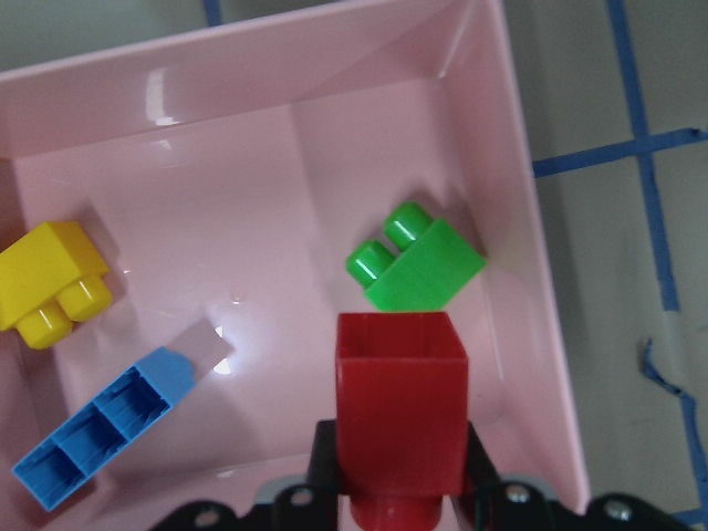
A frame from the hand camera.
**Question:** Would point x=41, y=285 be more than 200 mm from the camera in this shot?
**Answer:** Yes

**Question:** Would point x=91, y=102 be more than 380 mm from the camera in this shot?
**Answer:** No

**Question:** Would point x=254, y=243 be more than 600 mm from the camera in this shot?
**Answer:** No

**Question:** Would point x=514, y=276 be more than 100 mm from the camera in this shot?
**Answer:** Yes

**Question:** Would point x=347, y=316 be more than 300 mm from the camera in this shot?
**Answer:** No

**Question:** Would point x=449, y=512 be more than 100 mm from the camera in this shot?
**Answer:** Yes

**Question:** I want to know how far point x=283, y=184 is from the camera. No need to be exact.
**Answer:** Around 319 mm.

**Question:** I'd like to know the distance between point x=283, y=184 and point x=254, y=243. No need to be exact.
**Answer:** About 42 mm, straight-line.

